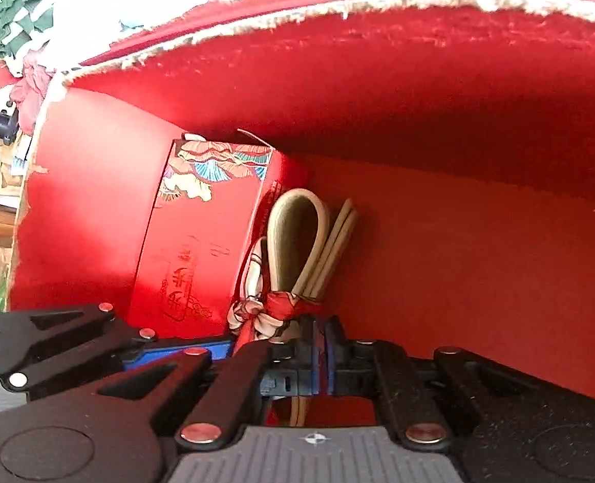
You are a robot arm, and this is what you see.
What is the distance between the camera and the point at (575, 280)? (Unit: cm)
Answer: 13 centimeters.
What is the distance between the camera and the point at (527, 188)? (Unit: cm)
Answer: 14 centimeters.
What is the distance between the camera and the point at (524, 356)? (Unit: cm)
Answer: 14 centimeters.
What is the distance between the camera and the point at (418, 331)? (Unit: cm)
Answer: 16 centimeters.
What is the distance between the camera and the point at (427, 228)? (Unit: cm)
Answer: 17 centimeters.
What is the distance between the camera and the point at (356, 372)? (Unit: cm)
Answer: 9 centimeters.
